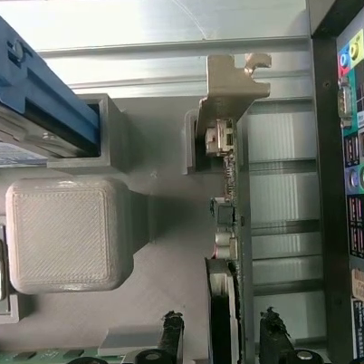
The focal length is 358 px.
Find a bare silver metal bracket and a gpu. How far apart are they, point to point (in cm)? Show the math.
Bare silver metal bracket: pixel (229, 90), depth ~ 10.6 cm
Gpu: pixel (224, 360), depth ~ 15.4 cm
Offset in the image plane ~ 9.9 cm
Depth offset = 15.4 - 10.6 = 4.8 cm
Total distance = sqrt(offset in the image plane**2 + depth offset**2) = sqrt(9.9**2 + 4.8**2) = 11.0 cm
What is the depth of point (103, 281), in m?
0.09
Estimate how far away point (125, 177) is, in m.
0.23
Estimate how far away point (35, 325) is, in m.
0.23
